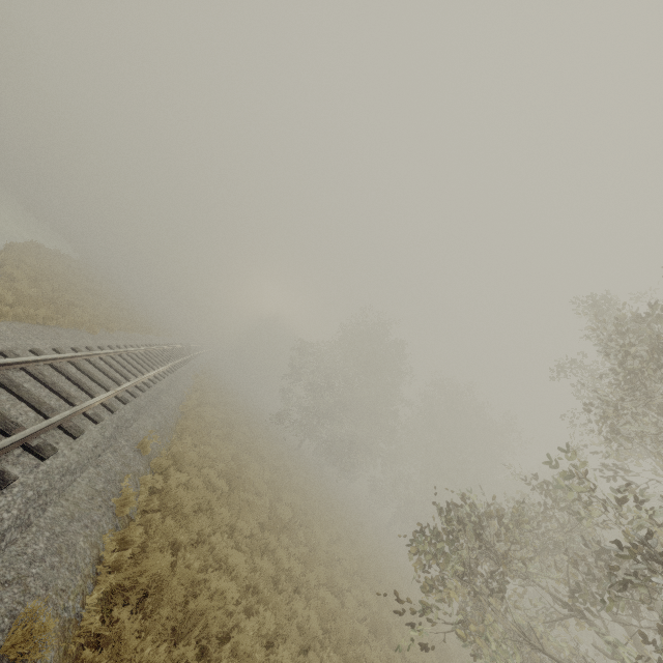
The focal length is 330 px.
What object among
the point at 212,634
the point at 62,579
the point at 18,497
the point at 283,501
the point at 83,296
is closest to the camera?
the point at 62,579

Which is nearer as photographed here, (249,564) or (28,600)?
(28,600)

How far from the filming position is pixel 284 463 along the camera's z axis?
941 inches

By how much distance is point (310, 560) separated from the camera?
421 inches

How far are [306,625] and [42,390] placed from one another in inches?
315

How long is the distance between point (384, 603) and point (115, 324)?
19.4 m

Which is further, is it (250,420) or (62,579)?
(250,420)

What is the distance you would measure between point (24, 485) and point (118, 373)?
8.17m

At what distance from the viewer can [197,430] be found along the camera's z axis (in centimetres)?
1409

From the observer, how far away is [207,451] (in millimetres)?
12805

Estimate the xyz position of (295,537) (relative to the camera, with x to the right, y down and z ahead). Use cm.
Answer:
(-137, 787, 1269)

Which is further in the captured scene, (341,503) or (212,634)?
(341,503)

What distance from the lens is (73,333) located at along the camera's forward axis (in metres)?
12.7

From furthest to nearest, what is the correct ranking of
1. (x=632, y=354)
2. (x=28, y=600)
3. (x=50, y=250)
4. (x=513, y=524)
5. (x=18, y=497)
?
(x=50, y=250) → (x=513, y=524) → (x=632, y=354) → (x=18, y=497) → (x=28, y=600)

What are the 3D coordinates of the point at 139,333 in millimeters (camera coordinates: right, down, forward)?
(-14510, 117, 25031)

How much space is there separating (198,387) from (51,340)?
12.9m

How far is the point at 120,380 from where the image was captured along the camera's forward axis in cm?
1134

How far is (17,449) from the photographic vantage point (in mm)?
5121

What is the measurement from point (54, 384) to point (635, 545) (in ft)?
35.9
